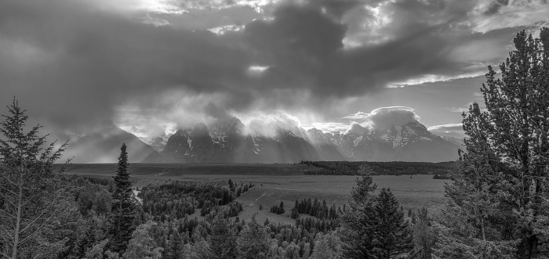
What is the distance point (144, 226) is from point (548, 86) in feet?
80.3

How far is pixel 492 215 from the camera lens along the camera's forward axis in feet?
44.5

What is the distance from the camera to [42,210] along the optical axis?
1612 centimetres

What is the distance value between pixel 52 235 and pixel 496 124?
25.9 metres

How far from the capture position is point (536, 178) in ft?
40.7

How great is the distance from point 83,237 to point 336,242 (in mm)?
26826

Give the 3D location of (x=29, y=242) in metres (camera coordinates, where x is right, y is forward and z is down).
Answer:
(-13.52, 16.38, 6.27)

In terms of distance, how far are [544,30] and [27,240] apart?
28.2m

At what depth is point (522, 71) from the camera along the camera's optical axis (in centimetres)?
1368

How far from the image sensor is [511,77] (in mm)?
13961

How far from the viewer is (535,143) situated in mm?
13172

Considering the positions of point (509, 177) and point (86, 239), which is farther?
point (86, 239)

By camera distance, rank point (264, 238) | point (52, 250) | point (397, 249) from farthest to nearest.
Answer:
point (264, 238)
point (397, 249)
point (52, 250)

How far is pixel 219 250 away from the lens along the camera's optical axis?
2723 cm

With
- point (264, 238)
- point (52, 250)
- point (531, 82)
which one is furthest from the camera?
point (264, 238)

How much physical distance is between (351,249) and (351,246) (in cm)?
20

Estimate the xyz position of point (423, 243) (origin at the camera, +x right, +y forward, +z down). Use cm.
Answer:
(1732, 3441, 1327)

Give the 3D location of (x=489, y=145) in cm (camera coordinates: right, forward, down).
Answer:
(1064, 1473, 78)

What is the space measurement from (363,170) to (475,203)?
11.6 m

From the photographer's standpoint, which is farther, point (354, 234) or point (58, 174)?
point (354, 234)

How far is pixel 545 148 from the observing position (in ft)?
42.2

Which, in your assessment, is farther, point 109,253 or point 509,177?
point 109,253

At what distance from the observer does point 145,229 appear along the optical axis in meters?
21.7
